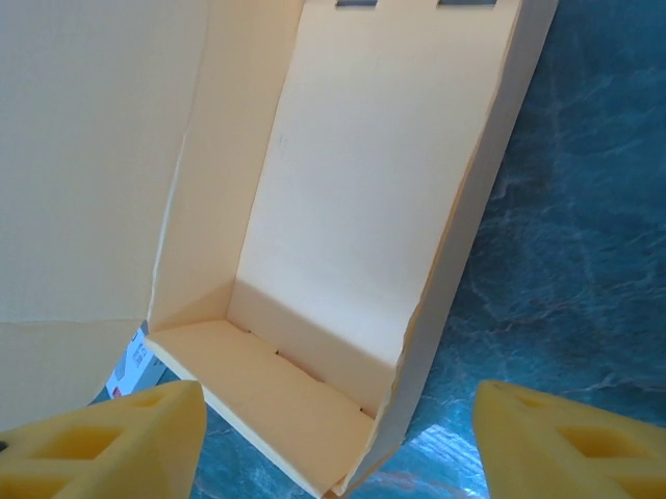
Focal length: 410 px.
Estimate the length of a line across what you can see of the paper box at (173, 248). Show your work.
Real span ≈ 14.1 cm
Edge pixels: (8, 248), (469, 248)
Apparent span = 469 - 8 = 461 px
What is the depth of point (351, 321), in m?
0.153
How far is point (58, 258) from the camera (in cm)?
13.5
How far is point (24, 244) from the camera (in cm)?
12.6
